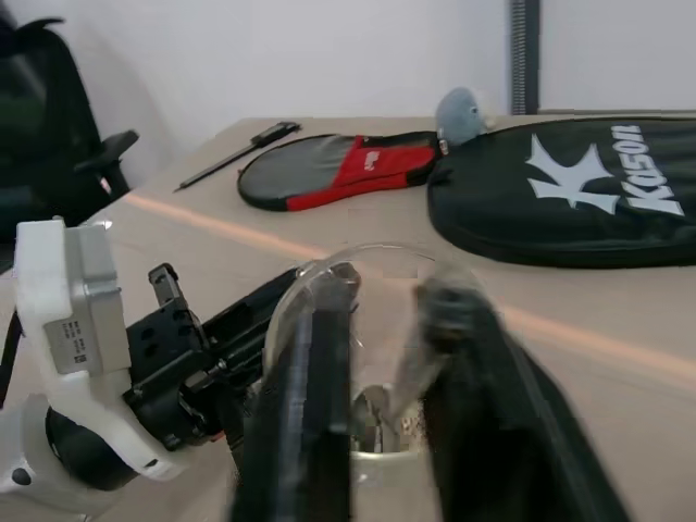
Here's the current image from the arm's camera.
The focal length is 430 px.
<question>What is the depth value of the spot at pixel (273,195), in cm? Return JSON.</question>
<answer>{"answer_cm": 52.8}</answer>
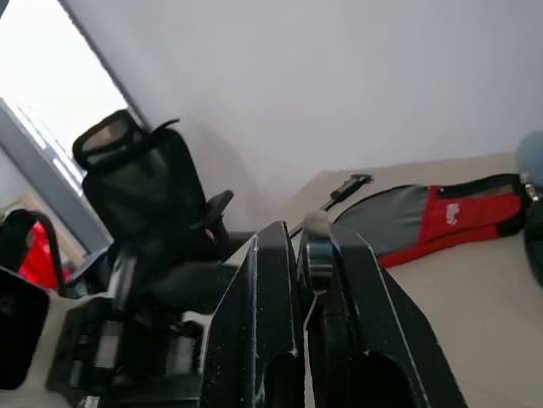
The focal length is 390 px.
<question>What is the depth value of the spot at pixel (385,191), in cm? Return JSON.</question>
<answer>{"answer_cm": 65.1}</answer>
